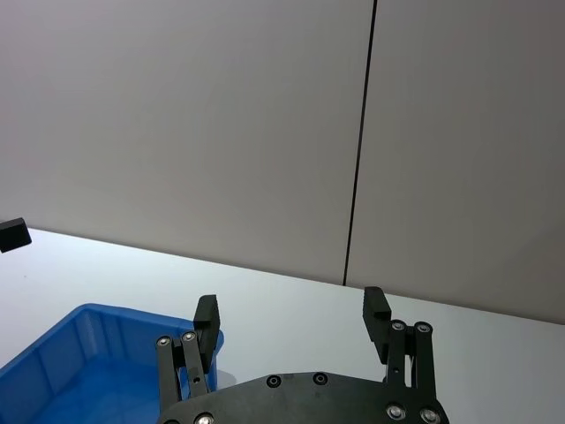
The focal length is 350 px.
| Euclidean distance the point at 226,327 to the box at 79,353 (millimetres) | 176 |
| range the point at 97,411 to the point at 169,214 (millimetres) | 343 |
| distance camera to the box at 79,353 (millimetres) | 393 |
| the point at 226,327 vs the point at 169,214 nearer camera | point at 226,327 |
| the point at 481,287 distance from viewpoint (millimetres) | 513 |
